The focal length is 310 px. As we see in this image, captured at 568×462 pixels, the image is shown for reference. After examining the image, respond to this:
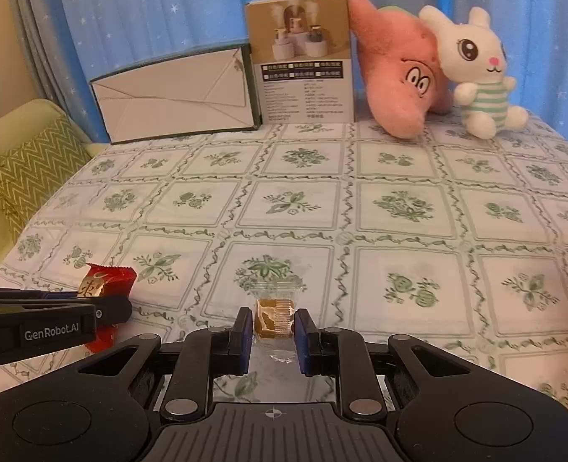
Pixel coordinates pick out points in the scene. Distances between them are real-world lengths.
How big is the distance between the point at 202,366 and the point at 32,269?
31.4cm

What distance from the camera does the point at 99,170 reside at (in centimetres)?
40.6

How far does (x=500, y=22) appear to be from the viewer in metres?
0.376

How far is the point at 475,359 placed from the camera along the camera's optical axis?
152 millimetres

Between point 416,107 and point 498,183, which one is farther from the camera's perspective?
point 416,107

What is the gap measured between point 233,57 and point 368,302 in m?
0.339

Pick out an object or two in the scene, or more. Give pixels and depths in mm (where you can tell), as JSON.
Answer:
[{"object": "small clear-wrapped brown candy", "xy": [274, 318]}, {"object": "zigzag cushion", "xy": [30, 173], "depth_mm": 797}]

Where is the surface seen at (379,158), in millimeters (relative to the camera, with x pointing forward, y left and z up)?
(328, -104, 80)

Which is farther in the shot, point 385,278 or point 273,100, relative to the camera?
point 273,100

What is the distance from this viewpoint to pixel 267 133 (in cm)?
41.0

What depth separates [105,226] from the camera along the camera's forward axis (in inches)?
11.62

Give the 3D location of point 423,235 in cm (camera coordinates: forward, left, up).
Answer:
(23.3, -11.1, -0.3)

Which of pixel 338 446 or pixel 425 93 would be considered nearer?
pixel 338 446

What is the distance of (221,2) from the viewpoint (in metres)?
0.607

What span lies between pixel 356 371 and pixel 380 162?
28.5cm

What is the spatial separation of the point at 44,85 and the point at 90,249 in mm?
1343

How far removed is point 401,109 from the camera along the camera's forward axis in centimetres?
33.4

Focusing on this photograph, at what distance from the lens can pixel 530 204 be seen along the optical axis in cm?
24.3
